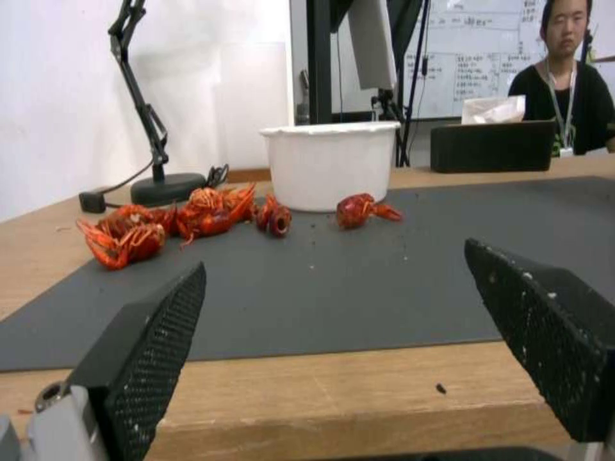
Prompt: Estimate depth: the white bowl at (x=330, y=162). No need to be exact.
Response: 43 centimeters.

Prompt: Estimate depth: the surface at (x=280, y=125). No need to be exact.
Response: 72 centimeters.

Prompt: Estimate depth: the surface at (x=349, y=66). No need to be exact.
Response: 242 centimeters.

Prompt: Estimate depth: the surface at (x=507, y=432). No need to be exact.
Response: 16 centimeters.

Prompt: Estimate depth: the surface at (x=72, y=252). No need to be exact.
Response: 38 centimeters.

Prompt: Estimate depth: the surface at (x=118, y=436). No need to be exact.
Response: 7 centimeters.

